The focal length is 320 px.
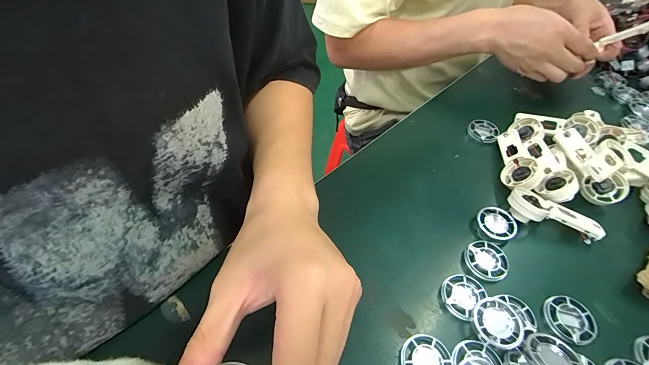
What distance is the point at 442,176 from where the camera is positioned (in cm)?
38.4

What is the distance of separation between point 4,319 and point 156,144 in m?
0.14

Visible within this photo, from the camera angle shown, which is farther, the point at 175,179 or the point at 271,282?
the point at 175,179

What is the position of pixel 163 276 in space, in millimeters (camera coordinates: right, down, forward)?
(-126, 74, 251)

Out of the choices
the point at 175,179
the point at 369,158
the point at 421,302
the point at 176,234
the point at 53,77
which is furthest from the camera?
the point at 369,158

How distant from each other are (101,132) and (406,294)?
261 millimetres

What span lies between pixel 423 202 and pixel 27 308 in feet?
1.11

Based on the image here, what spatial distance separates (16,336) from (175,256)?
0.10 meters

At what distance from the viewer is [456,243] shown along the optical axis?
32.8cm

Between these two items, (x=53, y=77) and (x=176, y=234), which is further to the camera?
(x=176, y=234)

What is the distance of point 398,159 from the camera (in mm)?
395

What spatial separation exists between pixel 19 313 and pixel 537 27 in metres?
0.58

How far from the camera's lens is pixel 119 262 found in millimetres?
217

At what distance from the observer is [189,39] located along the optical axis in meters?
0.19

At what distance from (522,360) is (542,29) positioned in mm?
391

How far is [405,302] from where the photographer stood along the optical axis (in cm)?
28.7

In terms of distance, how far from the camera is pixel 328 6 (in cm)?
45.8

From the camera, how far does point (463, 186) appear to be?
1.232 feet

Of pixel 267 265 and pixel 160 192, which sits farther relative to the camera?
pixel 160 192

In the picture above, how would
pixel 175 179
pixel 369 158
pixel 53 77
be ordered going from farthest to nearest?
pixel 369 158, pixel 175 179, pixel 53 77

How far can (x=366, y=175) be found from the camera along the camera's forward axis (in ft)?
1.22

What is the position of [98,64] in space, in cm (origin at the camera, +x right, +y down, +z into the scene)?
(-10.8, -5.7, 15.4)

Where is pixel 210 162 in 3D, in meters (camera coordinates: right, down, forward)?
(-0.085, -0.015, 0.241)
